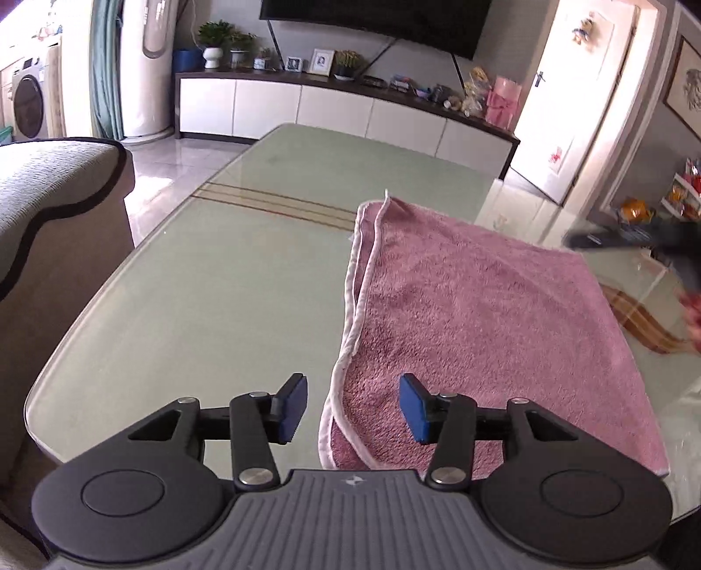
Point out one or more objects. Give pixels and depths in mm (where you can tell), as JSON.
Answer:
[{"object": "green glass table", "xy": [210, 281]}, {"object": "pink towel", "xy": [482, 316], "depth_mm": 304}]

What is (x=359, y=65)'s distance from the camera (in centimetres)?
152.5

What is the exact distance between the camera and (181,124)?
1.589 metres

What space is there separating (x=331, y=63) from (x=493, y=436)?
1996 millimetres

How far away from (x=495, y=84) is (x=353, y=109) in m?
0.817

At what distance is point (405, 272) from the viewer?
32.7 centimetres

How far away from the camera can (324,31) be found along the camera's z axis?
4.600ft

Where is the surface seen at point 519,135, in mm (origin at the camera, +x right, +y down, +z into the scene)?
(1475, -1467, 2374)

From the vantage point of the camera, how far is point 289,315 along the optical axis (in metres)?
0.273

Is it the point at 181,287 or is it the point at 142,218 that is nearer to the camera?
the point at 181,287

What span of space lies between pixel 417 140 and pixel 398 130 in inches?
4.43

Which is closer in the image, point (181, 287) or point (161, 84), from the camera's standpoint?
point (181, 287)

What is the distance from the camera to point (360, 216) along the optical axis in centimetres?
39.3

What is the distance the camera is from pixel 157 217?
1.125 metres

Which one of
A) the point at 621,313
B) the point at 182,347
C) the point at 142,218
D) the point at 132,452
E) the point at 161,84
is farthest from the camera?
the point at 161,84

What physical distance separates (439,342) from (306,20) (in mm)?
1894

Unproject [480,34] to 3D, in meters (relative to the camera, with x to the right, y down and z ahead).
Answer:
(0.675, -1.403, 1.206)

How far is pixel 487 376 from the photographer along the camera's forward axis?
25.4 cm
